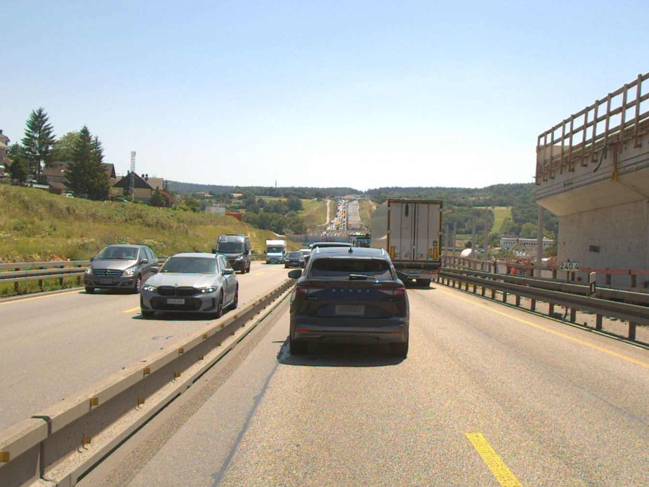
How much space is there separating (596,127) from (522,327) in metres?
11.7

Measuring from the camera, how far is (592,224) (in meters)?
30.1

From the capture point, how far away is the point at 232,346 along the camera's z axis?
40.2 feet

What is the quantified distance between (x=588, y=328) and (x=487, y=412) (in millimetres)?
10341

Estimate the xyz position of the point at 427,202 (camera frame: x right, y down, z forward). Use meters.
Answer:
(4.87, -1.85, 36.74)

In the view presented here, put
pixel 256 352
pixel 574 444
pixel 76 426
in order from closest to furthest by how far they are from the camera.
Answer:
pixel 76 426 → pixel 574 444 → pixel 256 352

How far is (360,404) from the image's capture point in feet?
26.5

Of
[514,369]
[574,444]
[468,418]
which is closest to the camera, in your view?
[574,444]

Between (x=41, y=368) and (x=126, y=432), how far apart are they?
177 inches

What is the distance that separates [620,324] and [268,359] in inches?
426

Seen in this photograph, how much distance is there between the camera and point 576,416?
7621mm

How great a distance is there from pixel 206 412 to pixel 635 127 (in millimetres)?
19067

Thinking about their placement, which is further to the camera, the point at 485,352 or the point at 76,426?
the point at 485,352

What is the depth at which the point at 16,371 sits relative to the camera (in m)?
10.0

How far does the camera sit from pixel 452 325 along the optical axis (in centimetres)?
1740

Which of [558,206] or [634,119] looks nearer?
[634,119]

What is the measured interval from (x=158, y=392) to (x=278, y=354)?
14.4 feet

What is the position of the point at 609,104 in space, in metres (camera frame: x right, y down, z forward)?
(9.17, -4.25, 24.95)

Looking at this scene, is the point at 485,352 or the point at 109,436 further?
the point at 485,352

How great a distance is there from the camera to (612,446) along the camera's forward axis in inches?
250

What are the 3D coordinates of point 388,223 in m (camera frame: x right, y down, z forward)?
(3.01, -0.90, 36.69)

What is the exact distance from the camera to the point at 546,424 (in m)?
7.20

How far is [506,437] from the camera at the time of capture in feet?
22.0
